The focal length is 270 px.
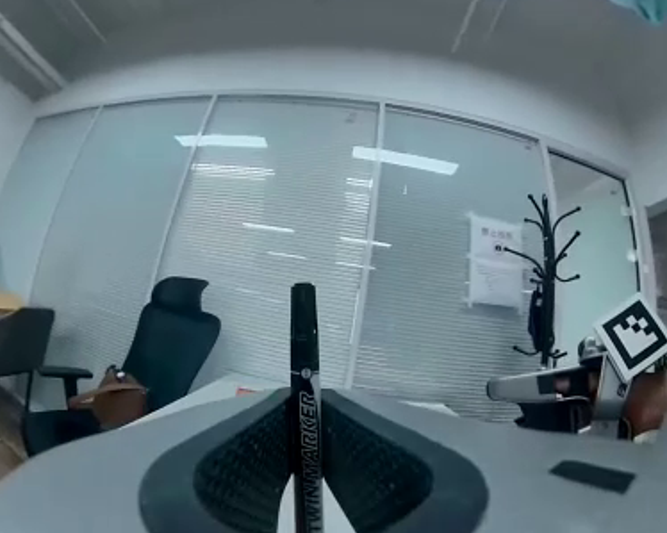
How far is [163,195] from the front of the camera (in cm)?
138.4

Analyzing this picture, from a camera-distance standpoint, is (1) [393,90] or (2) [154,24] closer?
(1) [393,90]

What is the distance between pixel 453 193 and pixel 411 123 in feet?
1.671

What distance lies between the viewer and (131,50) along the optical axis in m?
1.700

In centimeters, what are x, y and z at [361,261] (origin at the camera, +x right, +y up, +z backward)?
(13.7, 2.6, -133.1)

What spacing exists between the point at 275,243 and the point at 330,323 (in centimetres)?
48.7

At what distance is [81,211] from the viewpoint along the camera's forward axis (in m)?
1.368

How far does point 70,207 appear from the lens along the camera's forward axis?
54.12 inches

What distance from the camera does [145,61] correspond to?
1.653m

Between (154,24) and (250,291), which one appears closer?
(250,291)

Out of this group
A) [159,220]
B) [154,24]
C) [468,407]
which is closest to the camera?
[468,407]

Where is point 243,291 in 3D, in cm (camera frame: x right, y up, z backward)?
(-44.6, -12.7, -128.5)

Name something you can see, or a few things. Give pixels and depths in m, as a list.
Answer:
- black marker (305, 389): 0.103 m

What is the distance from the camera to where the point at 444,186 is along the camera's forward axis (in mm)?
1432

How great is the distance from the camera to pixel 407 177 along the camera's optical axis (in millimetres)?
1436

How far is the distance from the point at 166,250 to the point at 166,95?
122.3cm

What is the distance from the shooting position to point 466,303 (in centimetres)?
130.9

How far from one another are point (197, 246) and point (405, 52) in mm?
1978
